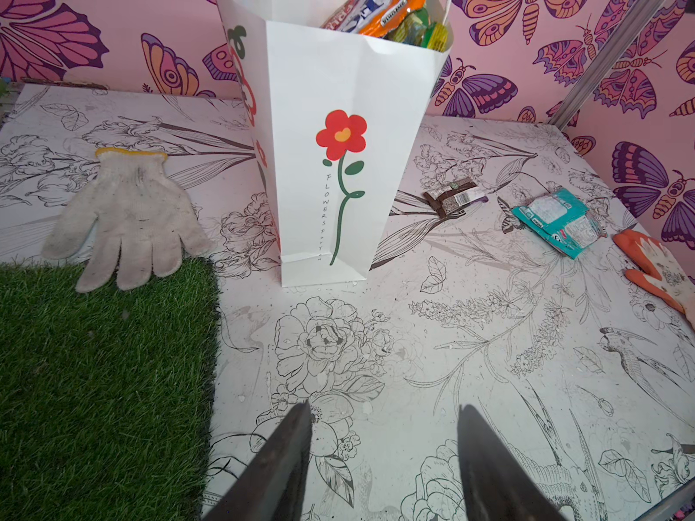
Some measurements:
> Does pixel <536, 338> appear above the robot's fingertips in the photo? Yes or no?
Yes.
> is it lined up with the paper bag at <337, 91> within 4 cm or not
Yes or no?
No.
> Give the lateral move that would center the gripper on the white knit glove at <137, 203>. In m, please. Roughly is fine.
0.30 m left.
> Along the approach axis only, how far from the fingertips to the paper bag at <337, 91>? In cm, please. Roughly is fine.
16 cm.
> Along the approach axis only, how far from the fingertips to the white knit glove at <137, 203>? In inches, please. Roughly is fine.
12 in.
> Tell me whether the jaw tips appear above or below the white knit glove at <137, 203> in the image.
Below.
